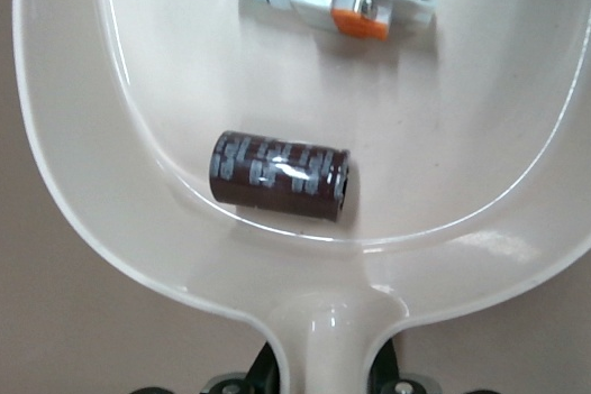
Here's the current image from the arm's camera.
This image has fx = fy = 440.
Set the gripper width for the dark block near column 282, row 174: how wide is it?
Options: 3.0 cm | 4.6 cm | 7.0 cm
3.0 cm
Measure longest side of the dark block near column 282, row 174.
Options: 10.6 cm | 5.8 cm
5.8 cm
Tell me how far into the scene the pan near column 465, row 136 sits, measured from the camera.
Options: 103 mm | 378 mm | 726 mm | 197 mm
197 mm
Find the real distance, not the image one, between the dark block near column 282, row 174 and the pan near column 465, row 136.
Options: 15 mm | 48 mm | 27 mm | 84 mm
84 mm
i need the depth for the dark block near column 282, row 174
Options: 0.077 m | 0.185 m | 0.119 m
0.185 m
